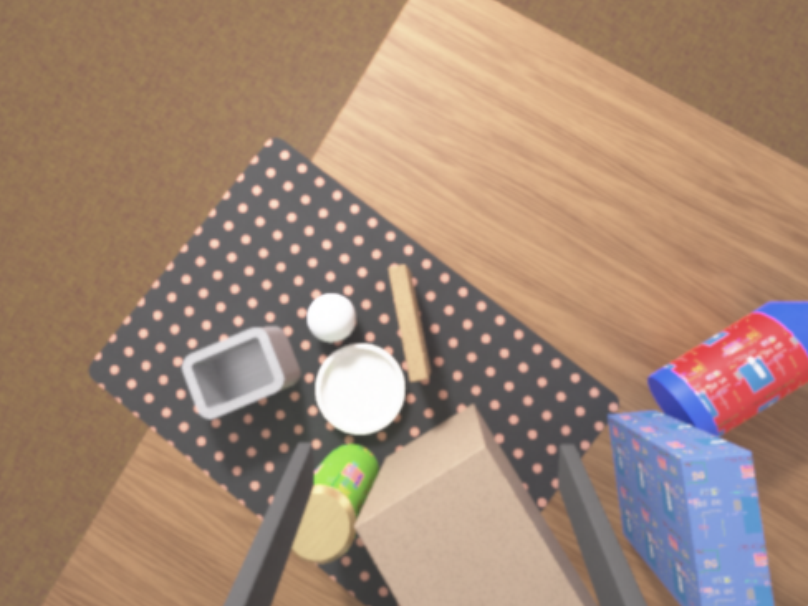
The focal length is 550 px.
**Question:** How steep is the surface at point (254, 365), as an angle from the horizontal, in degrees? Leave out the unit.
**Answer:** 0

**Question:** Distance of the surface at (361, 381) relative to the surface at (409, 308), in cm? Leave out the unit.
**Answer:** 10.3

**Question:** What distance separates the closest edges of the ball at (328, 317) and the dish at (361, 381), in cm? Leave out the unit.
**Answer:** 0.8

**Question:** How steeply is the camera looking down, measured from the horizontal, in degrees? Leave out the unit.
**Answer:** 85

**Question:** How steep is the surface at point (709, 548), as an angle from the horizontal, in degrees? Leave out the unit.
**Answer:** 0

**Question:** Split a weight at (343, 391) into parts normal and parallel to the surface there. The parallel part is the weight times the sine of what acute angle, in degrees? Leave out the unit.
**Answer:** 0

